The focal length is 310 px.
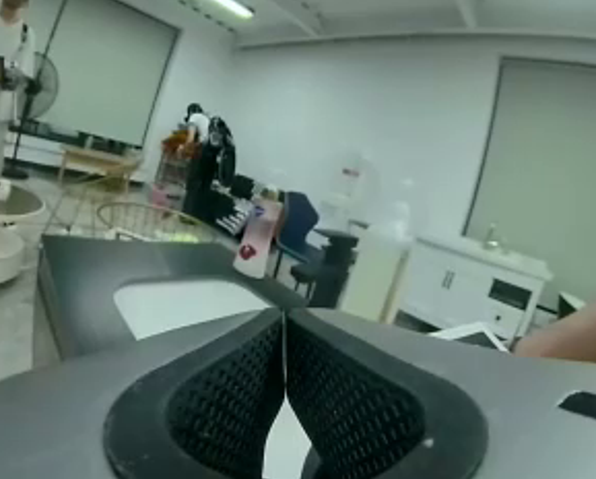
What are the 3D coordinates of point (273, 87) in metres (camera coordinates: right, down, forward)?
(-0.334, -2.106, 3.993)

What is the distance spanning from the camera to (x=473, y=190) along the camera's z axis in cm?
272.8

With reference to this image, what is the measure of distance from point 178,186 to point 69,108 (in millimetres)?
1889

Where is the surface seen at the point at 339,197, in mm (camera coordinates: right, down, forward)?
(421, -419, 3142)

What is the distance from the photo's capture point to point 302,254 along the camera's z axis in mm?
2338

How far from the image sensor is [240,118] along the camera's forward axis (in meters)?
4.34

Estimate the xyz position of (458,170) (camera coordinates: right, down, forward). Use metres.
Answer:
(1.549, -0.603, 2.785)

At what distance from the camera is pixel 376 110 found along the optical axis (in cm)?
320.1

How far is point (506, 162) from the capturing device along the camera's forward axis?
8.362 feet

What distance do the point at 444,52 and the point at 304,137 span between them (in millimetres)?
1909

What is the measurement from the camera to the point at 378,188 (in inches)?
127.70

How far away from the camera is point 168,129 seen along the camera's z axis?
427.5cm

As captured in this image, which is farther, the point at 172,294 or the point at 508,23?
the point at 508,23

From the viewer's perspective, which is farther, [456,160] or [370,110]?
[370,110]

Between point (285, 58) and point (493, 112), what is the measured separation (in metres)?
2.80

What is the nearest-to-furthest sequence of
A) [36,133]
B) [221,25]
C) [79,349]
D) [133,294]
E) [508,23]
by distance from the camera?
[79,349] → [133,294] → [508,23] → [36,133] → [221,25]

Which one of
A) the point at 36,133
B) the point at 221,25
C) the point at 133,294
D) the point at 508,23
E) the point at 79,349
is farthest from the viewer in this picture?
the point at 221,25

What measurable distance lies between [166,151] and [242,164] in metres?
1.20

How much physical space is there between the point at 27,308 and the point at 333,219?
8.299 ft

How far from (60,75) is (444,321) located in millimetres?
5062

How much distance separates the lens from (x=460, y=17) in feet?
7.94

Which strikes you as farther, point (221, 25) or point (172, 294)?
point (221, 25)

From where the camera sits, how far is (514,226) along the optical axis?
2.56m
